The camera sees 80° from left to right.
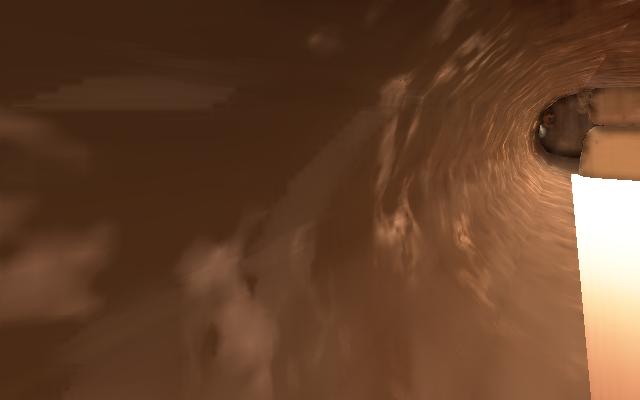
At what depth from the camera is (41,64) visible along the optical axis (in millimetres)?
86

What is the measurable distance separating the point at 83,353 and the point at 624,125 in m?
1.845

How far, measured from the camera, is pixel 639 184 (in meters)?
1.401

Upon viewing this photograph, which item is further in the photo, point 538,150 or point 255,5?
point 538,150

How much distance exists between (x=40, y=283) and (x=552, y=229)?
0.911 m

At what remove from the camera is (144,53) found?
0.103 metres

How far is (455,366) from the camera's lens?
0.324 meters

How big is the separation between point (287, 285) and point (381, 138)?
12.5 cm

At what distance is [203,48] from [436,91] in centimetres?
25.2

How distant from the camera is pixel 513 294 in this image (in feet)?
1.630

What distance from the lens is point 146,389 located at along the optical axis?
13.9 cm

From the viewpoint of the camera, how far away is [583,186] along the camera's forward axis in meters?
1.365

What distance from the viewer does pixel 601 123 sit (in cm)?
147.0

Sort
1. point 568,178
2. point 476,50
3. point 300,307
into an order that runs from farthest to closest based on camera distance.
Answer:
point 568,178 → point 476,50 → point 300,307

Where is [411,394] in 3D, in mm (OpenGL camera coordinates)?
(65, -138, -271)

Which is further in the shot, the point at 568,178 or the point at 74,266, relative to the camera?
the point at 568,178

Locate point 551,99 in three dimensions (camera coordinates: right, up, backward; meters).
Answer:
(0.913, 0.396, -1.500)

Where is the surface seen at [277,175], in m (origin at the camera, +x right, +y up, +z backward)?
(-0.020, 0.012, -0.179)

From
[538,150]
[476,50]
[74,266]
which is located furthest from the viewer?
[538,150]

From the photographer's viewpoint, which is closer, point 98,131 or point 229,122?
point 98,131

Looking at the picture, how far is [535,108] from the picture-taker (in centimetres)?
132.7

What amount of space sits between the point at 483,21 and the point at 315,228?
0.178 metres

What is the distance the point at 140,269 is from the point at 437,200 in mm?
381
